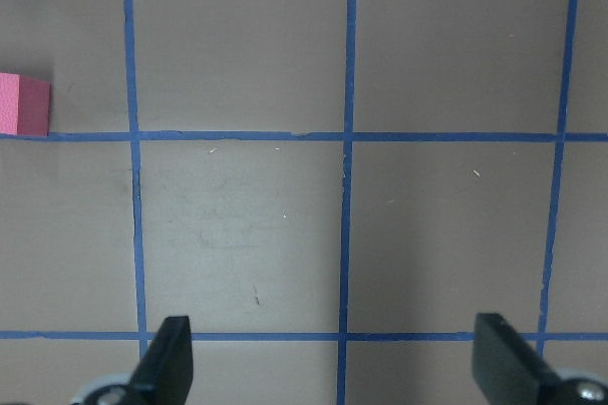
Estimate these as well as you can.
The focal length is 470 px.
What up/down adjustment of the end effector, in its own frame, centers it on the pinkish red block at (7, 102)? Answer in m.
Up 0.079 meters.
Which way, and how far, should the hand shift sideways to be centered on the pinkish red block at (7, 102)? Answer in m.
Left 0.305 meters.
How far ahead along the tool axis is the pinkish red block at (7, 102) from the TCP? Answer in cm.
31.8 centimeters.
